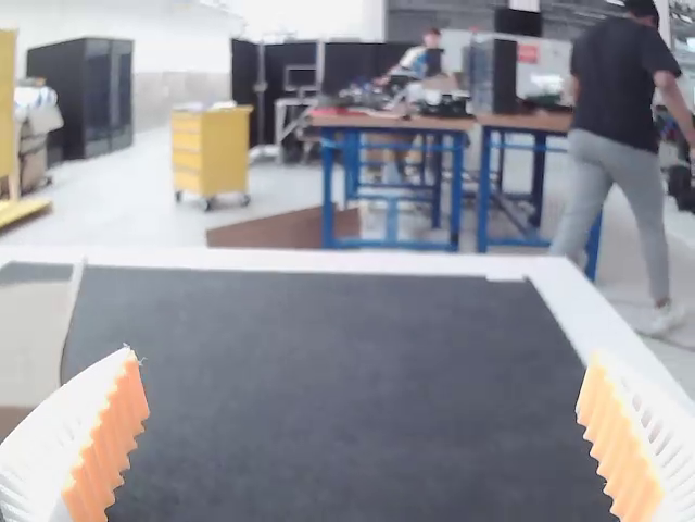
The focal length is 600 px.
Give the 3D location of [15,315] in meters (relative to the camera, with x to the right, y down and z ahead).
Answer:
(-0.290, 0.036, 0.431)

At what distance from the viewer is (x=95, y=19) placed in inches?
255.24

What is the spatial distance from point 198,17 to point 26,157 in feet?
13.498

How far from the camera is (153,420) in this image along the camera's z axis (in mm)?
550

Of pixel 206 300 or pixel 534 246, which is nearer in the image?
pixel 206 300

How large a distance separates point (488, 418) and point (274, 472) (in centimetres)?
22.2

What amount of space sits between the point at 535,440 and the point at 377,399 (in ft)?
0.569

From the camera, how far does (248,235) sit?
112.29 inches

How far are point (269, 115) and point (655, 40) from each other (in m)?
5.859

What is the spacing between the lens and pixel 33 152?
17.497 feet

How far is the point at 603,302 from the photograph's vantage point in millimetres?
890

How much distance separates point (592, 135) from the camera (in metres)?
2.384

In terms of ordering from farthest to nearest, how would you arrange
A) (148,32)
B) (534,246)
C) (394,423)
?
(148,32) → (534,246) → (394,423)

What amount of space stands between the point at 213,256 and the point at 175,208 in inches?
147.20

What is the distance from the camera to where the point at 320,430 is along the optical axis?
0.550 metres

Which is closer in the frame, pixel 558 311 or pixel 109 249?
pixel 558 311

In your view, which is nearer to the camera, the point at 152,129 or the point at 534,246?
the point at 534,246

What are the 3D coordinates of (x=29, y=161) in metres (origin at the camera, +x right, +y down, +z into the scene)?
(-3.430, -1.186, 5.311)

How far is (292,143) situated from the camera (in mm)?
7087

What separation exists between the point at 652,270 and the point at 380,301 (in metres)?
2.183

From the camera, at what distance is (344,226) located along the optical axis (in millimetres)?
3283

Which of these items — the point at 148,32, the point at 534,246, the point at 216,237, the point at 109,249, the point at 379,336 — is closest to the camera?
the point at 379,336

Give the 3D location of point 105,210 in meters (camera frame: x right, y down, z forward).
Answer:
(-2.086, -0.532, 4.593)
